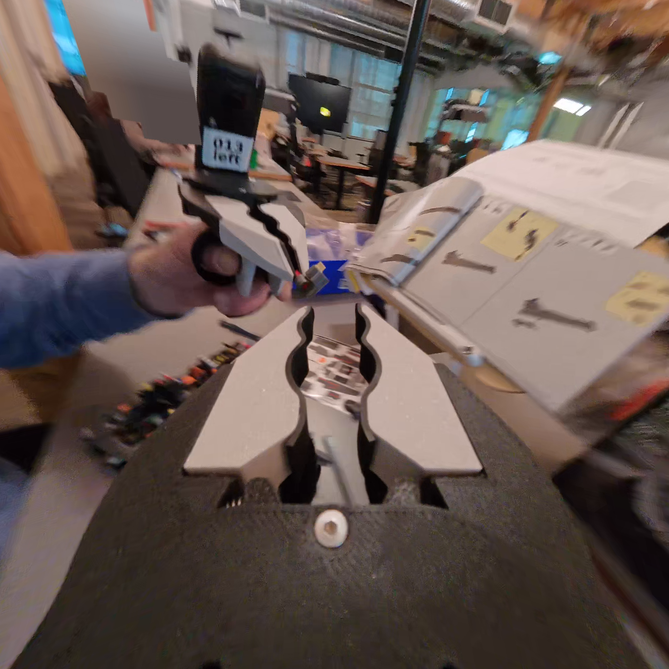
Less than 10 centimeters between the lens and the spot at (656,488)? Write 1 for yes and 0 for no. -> 0
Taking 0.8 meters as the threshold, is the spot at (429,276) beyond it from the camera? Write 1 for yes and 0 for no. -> 0
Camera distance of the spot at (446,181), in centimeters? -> Approx. 44.5 centimeters.
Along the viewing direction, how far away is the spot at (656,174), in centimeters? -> Approx. 37.6 centimeters.
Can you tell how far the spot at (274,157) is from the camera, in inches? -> Approx. 178.8 inches.
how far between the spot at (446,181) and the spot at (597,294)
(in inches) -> Approx. 10.5 inches.
